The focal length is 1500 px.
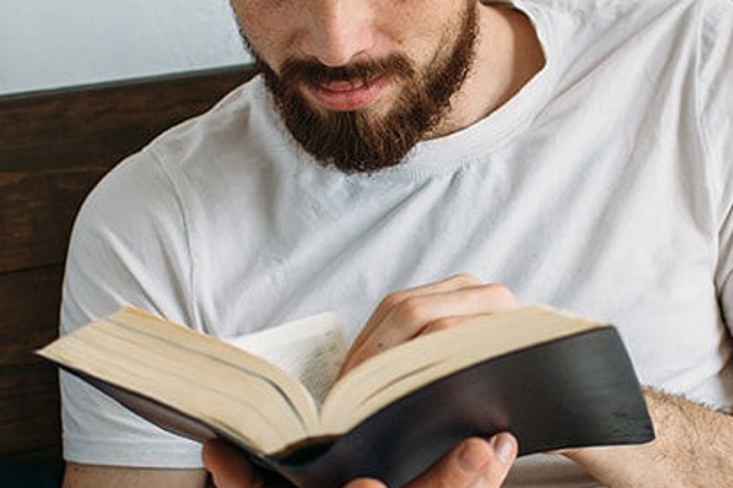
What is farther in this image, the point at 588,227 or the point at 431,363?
the point at 588,227

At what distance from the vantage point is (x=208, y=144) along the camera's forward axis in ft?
4.25

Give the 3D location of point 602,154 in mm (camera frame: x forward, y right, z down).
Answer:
(1306, 203, -77)

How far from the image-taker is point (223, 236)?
127 centimetres

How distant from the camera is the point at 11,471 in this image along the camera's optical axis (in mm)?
1447

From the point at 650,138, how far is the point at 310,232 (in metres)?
0.31

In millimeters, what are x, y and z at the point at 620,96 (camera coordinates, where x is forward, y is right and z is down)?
(1323, 221, -129)

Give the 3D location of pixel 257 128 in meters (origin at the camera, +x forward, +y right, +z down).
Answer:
(1.29, -0.09, -0.10)

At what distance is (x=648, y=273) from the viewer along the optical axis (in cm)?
129

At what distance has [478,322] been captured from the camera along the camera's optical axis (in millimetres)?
754

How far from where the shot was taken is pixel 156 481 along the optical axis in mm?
1218

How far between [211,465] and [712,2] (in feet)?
2.45

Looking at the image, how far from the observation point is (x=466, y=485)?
2.71 ft

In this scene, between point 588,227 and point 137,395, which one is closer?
point 137,395

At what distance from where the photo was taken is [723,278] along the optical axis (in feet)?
4.37

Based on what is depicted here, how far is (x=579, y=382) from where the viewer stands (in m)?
0.79

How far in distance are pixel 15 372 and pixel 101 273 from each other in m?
0.27

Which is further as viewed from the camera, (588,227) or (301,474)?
(588,227)

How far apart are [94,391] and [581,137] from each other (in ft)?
1.53

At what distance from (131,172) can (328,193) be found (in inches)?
6.8

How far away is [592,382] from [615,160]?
54 cm
